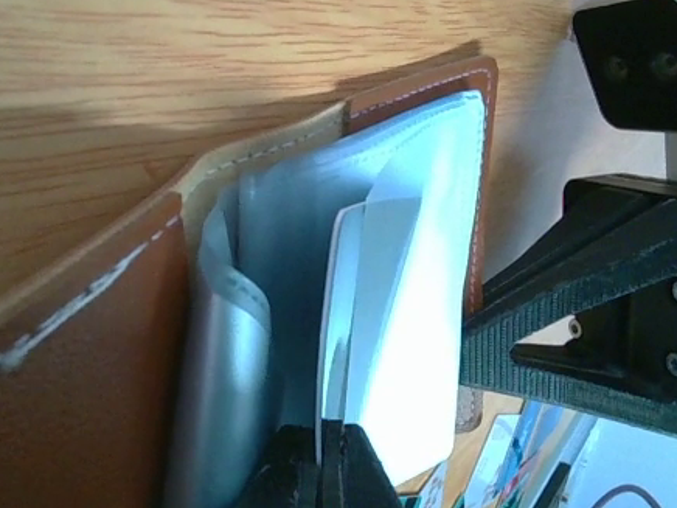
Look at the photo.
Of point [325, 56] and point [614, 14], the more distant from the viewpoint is point [614, 14].
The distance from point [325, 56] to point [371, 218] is 3.2 cm.
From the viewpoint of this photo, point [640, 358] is 17.9 cm away.
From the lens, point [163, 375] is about 8.3 cm away.
